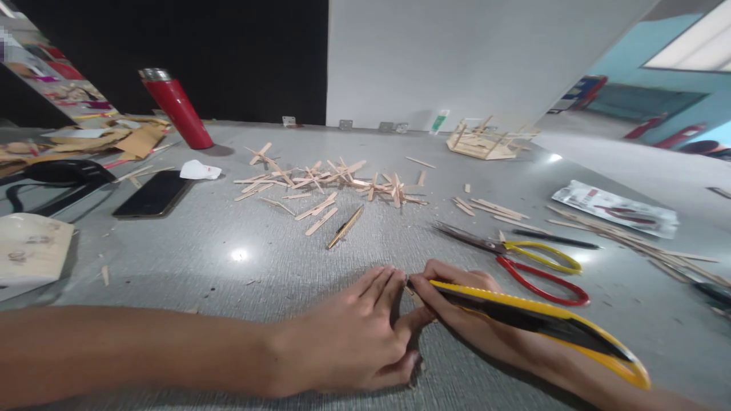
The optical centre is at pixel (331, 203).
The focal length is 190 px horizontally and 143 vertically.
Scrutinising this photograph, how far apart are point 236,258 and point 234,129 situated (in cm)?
62.0

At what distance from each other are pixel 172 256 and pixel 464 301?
14.37 inches

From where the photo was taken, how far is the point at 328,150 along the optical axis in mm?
558

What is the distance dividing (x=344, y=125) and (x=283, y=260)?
27.17 inches

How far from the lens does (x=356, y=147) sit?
0.58m

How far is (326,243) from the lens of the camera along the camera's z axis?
292mm

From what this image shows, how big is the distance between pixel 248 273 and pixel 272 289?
44mm

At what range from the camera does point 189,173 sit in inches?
15.24

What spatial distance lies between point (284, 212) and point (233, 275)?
0.484 feet

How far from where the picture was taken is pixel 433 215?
35.2 cm

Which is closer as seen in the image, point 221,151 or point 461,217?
point 461,217

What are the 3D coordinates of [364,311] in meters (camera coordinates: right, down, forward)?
(0.031, 0.136, 0.175)

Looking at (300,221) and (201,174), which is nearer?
(300,221)

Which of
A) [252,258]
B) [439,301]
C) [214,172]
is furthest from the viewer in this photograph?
[214,172]

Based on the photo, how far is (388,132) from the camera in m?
0.70

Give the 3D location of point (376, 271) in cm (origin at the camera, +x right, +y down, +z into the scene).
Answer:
(5.7, 11.6, 24.0)

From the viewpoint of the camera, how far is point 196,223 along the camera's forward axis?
0.31 m

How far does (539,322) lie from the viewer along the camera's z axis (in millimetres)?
123

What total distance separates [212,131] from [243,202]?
472 millimetres

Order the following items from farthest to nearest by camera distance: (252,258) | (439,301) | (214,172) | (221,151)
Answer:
1. (221,151)
2. (214,172)
3. (252,258)
4. (439,301)

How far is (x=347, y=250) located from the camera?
0.28 m

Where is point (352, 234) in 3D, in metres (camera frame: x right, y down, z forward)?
(0.033, 0.068, 0.307)

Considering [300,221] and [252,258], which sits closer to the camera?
[252,258]
